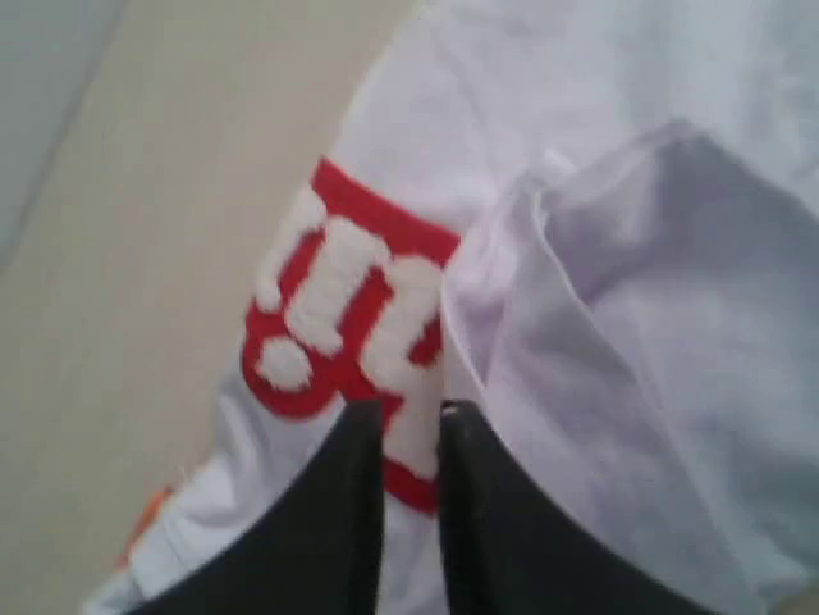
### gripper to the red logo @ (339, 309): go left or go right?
left

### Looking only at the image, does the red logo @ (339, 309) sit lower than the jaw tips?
no

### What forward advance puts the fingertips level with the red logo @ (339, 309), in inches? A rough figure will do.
roughly 3in

